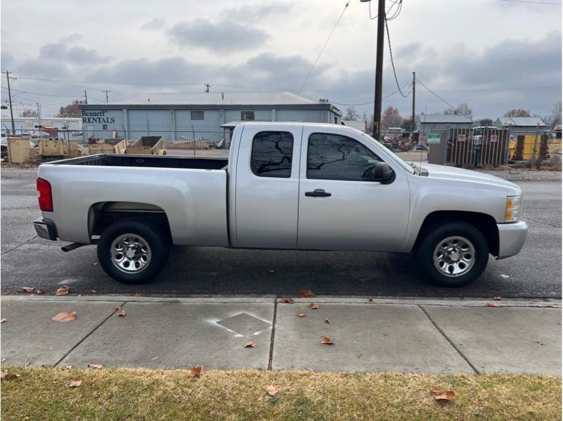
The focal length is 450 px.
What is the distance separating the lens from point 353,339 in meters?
3.96

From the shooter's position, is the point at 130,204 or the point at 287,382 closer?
the point at 287,382

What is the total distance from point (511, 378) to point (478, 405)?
20.5 inches

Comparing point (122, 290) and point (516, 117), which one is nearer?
point (122, 290)

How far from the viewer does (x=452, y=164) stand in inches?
894

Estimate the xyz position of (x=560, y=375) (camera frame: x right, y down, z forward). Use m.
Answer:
(2.10, 1.24, 3.38)

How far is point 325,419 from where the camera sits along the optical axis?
279 cm

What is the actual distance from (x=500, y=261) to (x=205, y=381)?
5.02 metres

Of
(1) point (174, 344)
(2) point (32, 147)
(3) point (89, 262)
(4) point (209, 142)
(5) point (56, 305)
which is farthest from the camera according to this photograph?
(4) point (209, 142)

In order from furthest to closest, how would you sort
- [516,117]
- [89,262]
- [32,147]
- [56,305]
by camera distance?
[516,117] > [32,147] > [89,262] > [56,305]

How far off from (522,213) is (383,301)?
712 centimetres

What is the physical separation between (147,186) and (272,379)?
282cm

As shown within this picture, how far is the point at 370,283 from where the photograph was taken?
5.64m

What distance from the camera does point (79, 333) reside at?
163 inches

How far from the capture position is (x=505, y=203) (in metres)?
5.07

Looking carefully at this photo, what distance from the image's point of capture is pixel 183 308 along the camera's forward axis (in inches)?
186

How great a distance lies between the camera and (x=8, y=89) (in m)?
74.2

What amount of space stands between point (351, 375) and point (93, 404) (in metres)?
1.78

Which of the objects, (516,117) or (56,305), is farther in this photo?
(516,117)

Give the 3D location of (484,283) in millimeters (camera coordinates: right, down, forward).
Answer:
(2540, 922, 5629)

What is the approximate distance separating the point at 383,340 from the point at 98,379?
2325mm

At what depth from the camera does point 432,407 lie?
2900mm

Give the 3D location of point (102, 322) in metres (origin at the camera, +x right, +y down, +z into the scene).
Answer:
(-1.75, 1.09, 4.39)
